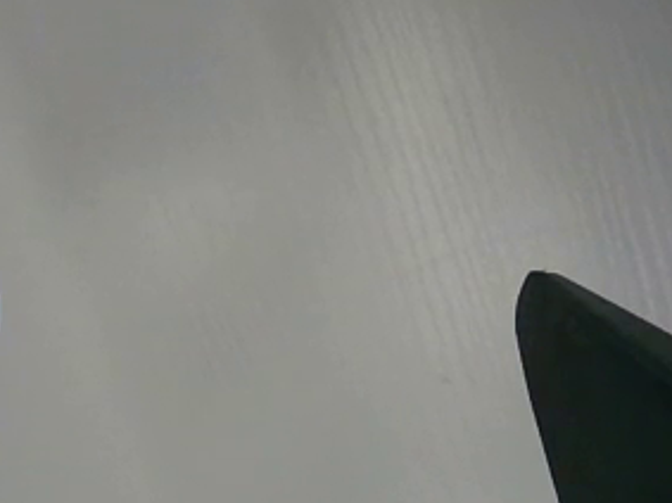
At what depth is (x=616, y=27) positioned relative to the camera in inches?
8.48

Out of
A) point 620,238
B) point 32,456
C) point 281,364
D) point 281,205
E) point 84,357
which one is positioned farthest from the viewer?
point 32,456

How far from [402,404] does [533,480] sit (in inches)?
1.67

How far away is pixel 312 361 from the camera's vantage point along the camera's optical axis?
293mm

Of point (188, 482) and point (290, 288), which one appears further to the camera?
point (188, 482)

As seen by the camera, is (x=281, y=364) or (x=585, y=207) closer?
(x=585, y=207)

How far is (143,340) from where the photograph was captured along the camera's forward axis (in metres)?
0.319

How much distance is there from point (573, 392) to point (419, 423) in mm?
160

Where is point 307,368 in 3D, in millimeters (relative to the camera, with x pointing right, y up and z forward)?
(-9, -36, 295)

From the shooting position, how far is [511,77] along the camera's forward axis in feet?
0.754

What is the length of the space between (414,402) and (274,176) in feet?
0.259

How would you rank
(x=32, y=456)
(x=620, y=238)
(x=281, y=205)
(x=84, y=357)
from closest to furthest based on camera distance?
(x=620, y=238) < (x=281, y=205) < (x=84, y=357) < (x=32, y=456)

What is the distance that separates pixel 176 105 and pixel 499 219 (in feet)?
0.328

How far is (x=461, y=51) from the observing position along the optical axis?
0.232 metres

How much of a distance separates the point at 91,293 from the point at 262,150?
0.093 metres

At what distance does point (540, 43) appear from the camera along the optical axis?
0.734 feet

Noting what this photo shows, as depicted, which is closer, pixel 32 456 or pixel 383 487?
pixel 383 487

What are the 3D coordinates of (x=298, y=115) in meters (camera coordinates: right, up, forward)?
(-0.011, 0.038, 0.258)

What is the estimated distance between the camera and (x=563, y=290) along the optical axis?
0.445 ft

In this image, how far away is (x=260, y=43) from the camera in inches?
9.99

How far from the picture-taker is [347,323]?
0.922 feet

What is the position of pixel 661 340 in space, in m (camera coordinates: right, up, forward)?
(0.038, -0.010, 0.114)
